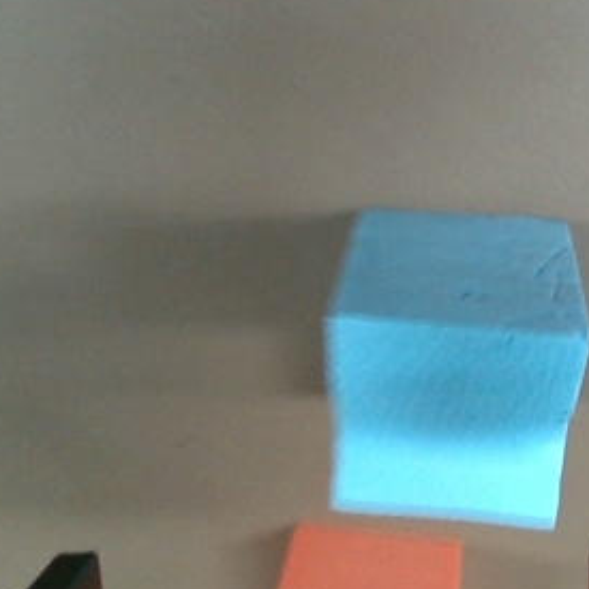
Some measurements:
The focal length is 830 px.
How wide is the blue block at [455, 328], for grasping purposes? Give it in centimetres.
Around 6.0 cm.
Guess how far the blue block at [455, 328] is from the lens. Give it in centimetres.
Around 19.0 cm.
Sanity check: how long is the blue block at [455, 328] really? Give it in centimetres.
Around 8.6 cm.
